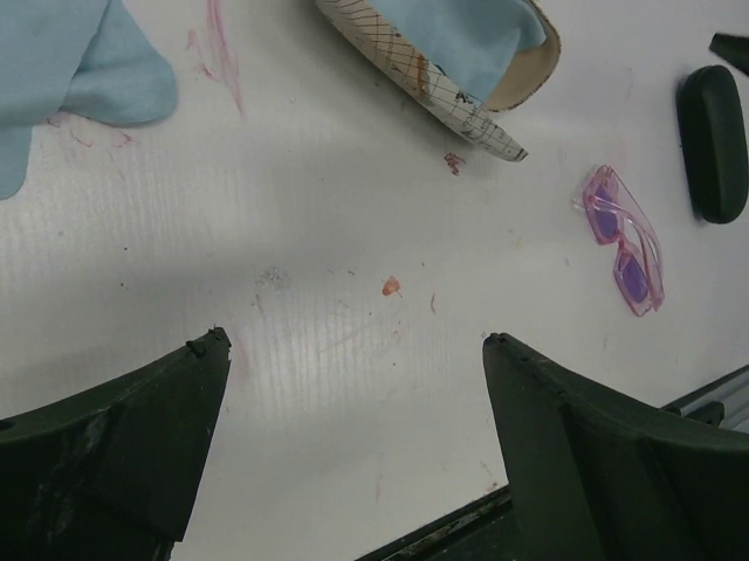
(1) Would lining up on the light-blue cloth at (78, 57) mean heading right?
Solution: No.
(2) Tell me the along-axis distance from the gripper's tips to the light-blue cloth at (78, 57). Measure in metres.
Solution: About 0.099 metres.
